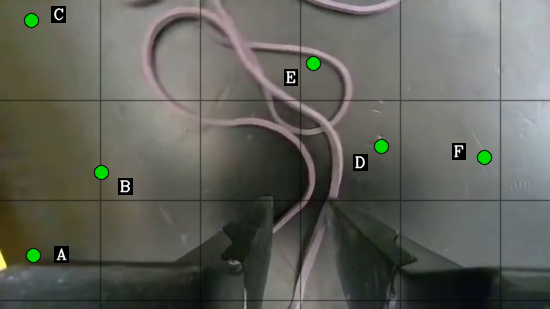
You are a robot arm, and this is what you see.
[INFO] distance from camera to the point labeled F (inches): 4.0
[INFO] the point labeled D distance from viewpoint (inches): 3.9
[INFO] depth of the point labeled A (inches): 3.9
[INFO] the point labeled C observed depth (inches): 3.5
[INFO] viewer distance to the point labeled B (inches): 3.8
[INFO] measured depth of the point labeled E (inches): 3.7
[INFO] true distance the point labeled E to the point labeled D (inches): 1.5
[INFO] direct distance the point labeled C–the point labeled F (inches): 6.3
